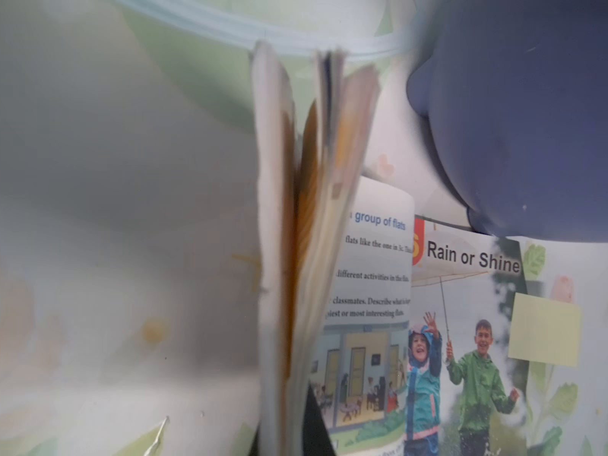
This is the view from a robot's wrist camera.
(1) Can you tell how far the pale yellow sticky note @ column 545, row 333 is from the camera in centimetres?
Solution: 25.8cm
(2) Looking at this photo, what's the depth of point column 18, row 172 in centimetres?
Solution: 10.9cm
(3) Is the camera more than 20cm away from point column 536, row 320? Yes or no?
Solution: yes
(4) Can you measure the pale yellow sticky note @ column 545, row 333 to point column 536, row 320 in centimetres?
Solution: 1.7cm
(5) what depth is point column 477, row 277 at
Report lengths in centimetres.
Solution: 22.2cm
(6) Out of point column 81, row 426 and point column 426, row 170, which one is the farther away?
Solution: point column 426, row 170
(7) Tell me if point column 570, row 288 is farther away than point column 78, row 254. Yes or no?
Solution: yes
